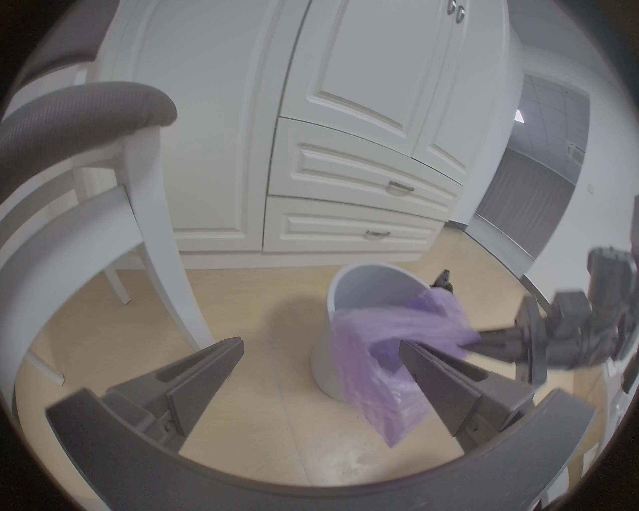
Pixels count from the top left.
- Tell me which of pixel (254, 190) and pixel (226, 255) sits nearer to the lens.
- Pixel (254, 190).
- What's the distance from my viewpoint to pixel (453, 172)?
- 52.2 cm.
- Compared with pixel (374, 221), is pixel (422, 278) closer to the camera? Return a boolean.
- False
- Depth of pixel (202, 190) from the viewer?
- 34.5 cm.
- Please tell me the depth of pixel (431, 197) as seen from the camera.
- 56.8 cm.
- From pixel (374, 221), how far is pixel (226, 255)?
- 49.6 cm.
